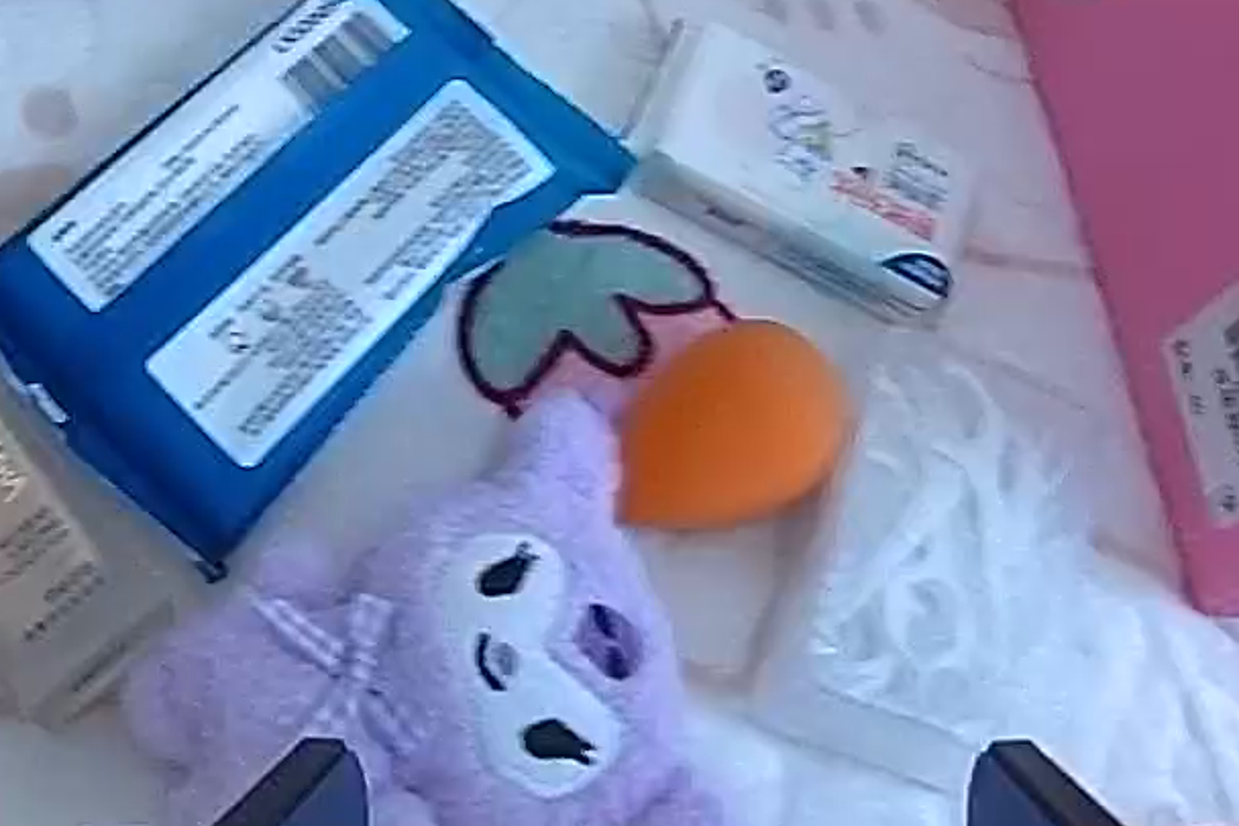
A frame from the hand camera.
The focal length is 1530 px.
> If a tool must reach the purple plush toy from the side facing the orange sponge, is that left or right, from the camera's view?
Right
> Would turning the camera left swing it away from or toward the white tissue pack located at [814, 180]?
Away from
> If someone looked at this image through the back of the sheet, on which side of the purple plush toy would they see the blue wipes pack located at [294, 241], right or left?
Right
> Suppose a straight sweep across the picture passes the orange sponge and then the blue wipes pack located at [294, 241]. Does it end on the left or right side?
Left
